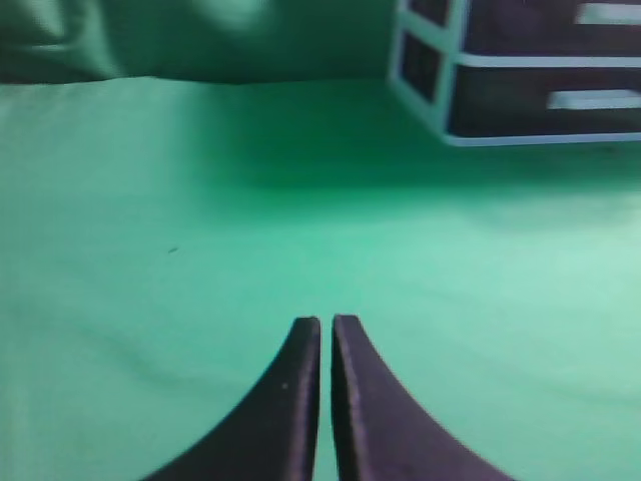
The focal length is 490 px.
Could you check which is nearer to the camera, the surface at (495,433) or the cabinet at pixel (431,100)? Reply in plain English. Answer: The surface at (495,433) is in front.
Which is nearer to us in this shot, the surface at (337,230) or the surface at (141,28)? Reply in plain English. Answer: Closer: the surface at (337,230)
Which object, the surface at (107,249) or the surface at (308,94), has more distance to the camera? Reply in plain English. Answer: The surface at (308,94) lies farther out.
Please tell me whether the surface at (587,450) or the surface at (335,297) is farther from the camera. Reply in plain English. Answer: I'd go with the surface at (335,297).
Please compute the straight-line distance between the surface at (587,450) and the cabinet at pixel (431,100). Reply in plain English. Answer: Roughly 428 mm in a straight line.
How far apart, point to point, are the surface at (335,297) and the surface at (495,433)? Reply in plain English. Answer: Around 131 mm, point to point.
